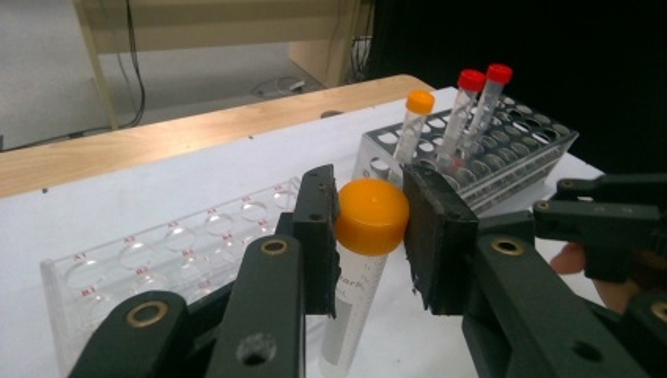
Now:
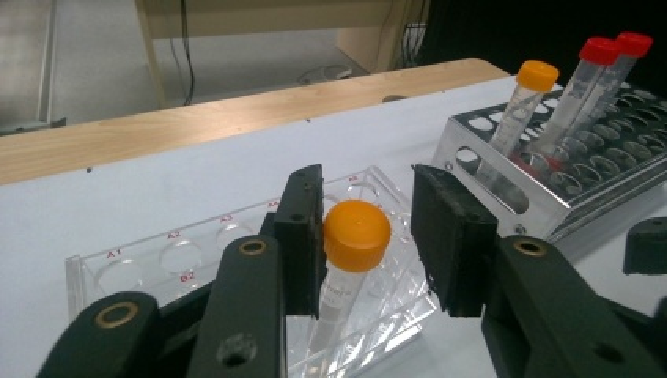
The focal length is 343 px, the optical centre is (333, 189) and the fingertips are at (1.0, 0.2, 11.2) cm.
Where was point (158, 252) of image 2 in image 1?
[117, 254]
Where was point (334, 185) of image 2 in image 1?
[262, 194]
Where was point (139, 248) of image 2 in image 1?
[101, 251]
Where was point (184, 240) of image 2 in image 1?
[138, 243]
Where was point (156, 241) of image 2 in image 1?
[115, 245]
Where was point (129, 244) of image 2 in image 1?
[92, 249]
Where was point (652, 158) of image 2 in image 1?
[518, 160]
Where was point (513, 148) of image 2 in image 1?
[413, 158]
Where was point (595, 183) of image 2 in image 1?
[470, 183]
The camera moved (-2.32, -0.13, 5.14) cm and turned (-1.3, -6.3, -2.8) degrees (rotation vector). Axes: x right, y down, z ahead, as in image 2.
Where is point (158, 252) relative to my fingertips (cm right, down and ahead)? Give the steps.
Match in image 1: (117, 254)
Lens distortion: small
With the camera's turn undone = (117, 254) rotated by (1.3, 6.3, 2.8) degrees = (165, 233)
Shift in y = 233 − 252 = -19 px
Pixels from centre = 233 − 189 = 44 px
Depth = (focal length × move down − pixels from centre × move ahead) ÷ shift = (343 × (-0.13) − 44 × 5.14) ÷ (-19) = (-44.59 − 226.16) ÷ (-19) = -270.75 ÷ (-19) = 14.2 cm
Right of the camera = (x − centre x) × depth ÷ focal length = (158 − 333) × 14.2 ÷ 343 = -7.2 cm
Down from the camera = (y − centre y) × depth ÷ focal length = (252 − 189) × 14.2 ÷ 343 = 2.6 cm
From the fingertips = (right, down, depth) − fingertips = (-7.2, 2.6, 14.2) − (1.0, 0.2, 11.2) = (-8.2, 2.4, 3.0) cm
Between the fingers? no
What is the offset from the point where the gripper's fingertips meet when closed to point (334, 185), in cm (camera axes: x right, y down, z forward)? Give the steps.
Match in image 1: (262, 194)
Lens distortion: small
With the camera's turn undone = (262, 194) rotated by (1.3, 6.3, 2.8) degrees = (301, 184)
Shift in x = 301 − 334 = -33 px
Pixels from centre = 301 − 333 = -32 px
Depth = (focal length × move right − pixels from centre × move ahead) ÷ shift = (343 × (-2.32) − (-32) × 5.14) ÷ (-33) = (-795.76 − (-164.48)) ÷ (-33) = -631.28 ÷ (-33) = 19.1 cm
Right of the camera = (x − centre x) × depth ÷ focal length = (334 − 333) × 19.1 ÷ 343 = 0.1 cm
Down from the camera = (y − centre y) × depth ÷ focal length = (185 − 189) × 19.1 ÷ 343 = -0.2 cm
From the fingertips = (right, down, depth) − fingertips = (0.1, -0.2, 19.1) − (1.0, 0.2, 11.2) = (-0.9, -0.4, 7.9) cm
Between the fingers? no
